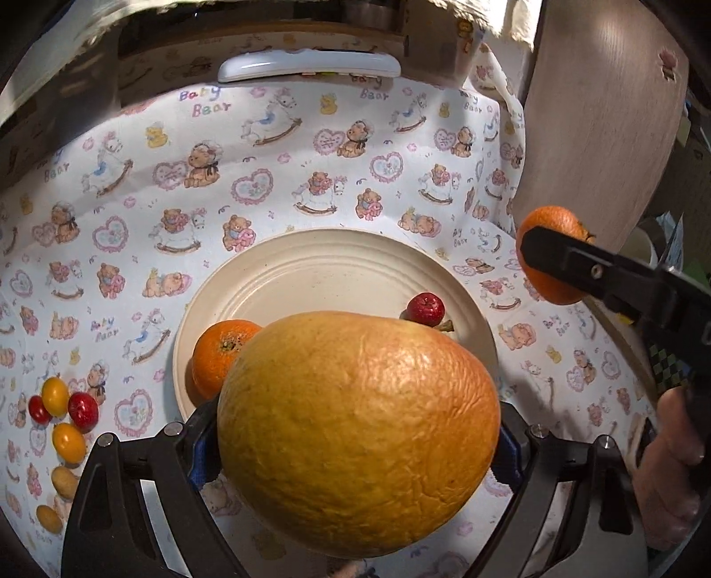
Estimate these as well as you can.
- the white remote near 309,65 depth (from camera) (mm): 138
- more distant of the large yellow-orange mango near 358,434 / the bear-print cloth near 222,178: bear-print cloth
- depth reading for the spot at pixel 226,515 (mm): 98
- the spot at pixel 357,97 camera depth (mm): 179
